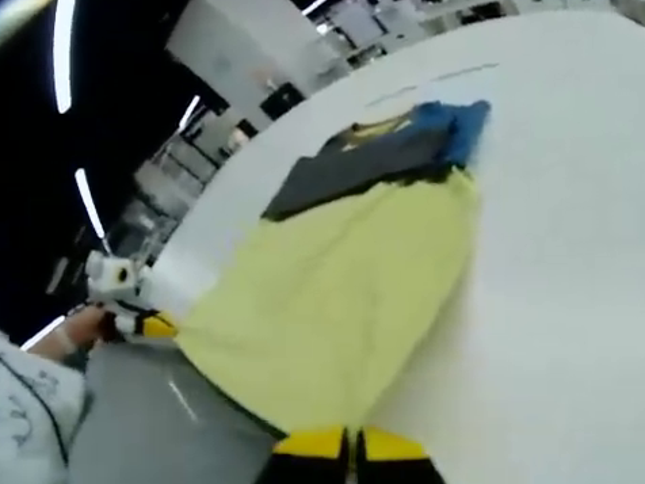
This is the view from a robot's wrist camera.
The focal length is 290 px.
Question: How far does pixel (x=424, y=130) lie from the point of view of this shot?
Answer: roughly 29 centimetres

Question: Range to pixel (x=420, y=151)?
Answer: roughly 27 centimetres

Question: distance camera pixel (x=466, y=372)
Answer: roughly 13 centimetres

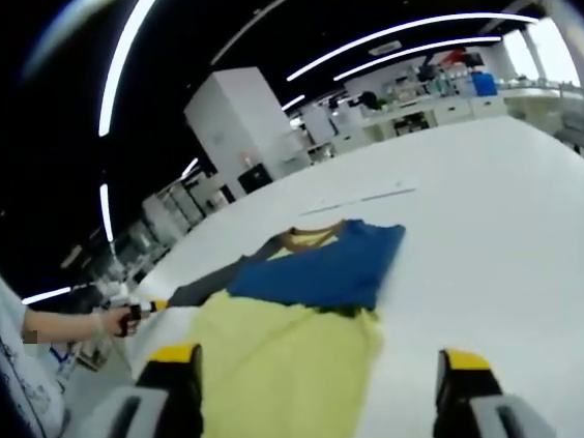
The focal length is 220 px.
Question: How far does pixel (x=451, y=133) lie from the point of view of this shot?
Answer: roughly 57 centimetres

Question: Range to pixel (x=410, y=217)?
Answer: roughly 30 centimetres

Question: distance camera pixel (x=270, y=168)
Answer: roughly 277 centimetres

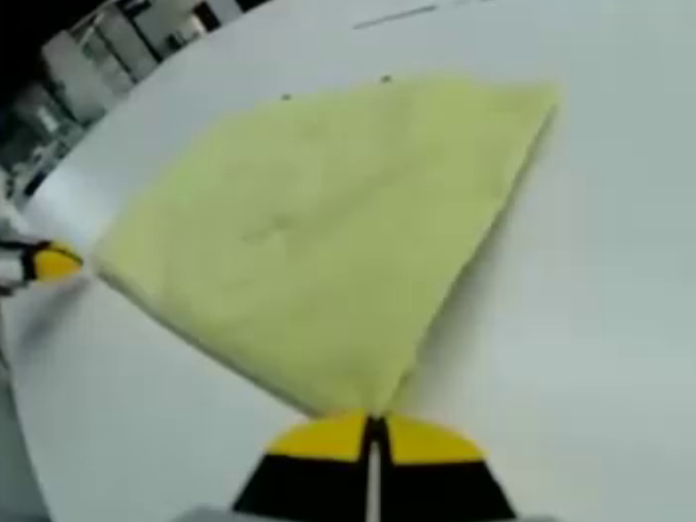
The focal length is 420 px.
Question: How far does pixel (x=679, y=255) lie from the point of view of this shot?
Answer: roughly 11 centimetres

Question: Range to pixel (x=539, y=203)?
Answer: roughly 15 centimetres

Question: distance camera pixel (x=663, y=148)
Answer: roughly 14 centimetres

